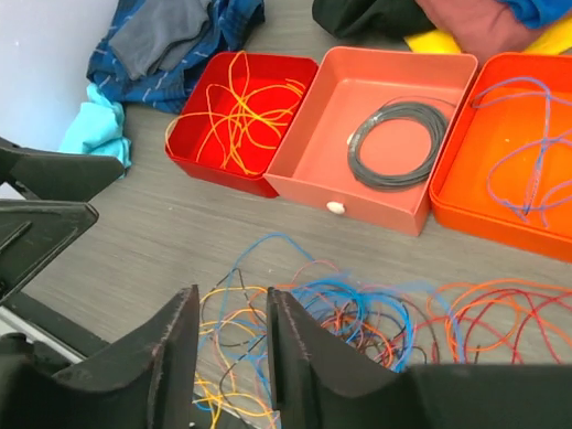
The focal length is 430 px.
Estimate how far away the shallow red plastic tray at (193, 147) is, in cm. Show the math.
Actual span ≈ 19.8 cm
Opposite edges: (217, 183), (258, 54)
Span in pixels = √((258 - 217)² + (183 - 54)²) = 135 px
Depth = focal length × actual span / span in pixels = 430 × 19.8 / 135 = 63.1 cm
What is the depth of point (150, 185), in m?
0.694
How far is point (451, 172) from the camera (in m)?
0.482
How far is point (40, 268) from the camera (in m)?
0.253
